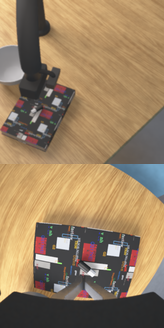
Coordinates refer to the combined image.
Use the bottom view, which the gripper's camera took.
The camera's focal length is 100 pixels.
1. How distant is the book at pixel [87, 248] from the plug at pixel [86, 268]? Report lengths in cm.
4.3 cm.
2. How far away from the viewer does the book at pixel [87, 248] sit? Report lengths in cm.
20.4 cm.
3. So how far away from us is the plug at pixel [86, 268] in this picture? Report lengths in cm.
19.3 cm.
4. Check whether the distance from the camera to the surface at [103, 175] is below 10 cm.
No.
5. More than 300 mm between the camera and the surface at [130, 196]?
No.
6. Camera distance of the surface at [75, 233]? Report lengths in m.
0.202 m.
